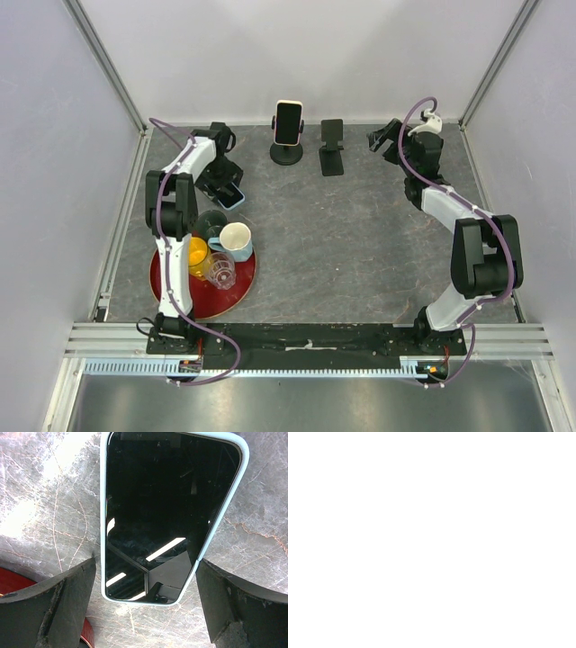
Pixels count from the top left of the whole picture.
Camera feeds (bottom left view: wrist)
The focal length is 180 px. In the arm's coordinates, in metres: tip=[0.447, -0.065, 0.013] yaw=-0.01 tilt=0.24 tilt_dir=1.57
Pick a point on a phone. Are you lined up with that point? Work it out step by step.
Phone: at (166, 513)
Going straight down, the gripper lands at: (144, 562)
Gap right in the picture: about 0.014 m
Gap up in the picture: about 0.050 m
Picture right, in the arm's axes = (cos(yaw), sin(yaw)) = (cos(-0.01), sin(-0.01)) = (1.000, -0.010)
Picture up, in the arm's axes = (-sin(yaw), cos(yaw)) = (0.010, 1.000)
Move = gap right * picture right + gap up * picture up = 0.014 * (1.000, -0.010) + 0.050 * (0.010, 1.000) = (0.015, 0.050) m
New position = tip + move = (0.447, -0.065) + (0.015, 0.050) = (0.462, -0.015) m
Length of the move = sqrt(0.015^2 + 0.050^2) = 0.052 m
Lined up (within 0.02 m)? 0.052 >= 0.02, so no
